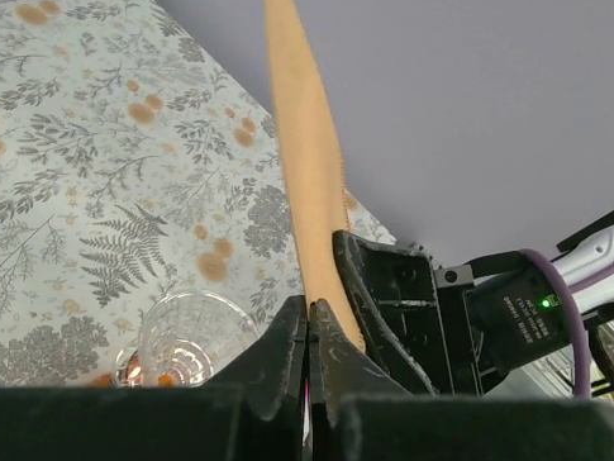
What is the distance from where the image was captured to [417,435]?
3.1 centimetres

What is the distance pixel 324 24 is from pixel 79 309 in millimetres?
616

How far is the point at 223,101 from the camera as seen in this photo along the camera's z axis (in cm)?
88.4

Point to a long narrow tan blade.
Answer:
[304, 164]

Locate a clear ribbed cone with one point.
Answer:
(190, 338)

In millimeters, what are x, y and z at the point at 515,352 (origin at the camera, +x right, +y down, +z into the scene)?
(123, 72, 287)

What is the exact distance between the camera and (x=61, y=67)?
70.4 cm

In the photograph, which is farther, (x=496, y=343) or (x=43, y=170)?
(x=43, y=170)

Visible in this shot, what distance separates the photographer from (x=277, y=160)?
2.925 feet

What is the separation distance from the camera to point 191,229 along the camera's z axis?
0.694 m

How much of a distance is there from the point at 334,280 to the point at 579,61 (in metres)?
0.759

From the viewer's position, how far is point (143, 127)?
740 millimetres

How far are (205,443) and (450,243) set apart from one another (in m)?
1.012

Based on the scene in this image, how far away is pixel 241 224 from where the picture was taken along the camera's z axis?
2.480 feet

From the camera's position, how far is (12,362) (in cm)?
47.5

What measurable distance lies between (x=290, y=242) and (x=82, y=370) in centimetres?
38.0

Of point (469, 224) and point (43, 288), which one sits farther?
point (469, 224)

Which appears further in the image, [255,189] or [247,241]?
[255,189]

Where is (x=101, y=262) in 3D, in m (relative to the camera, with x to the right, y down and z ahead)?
(-0.244, 0.039, 0.587)
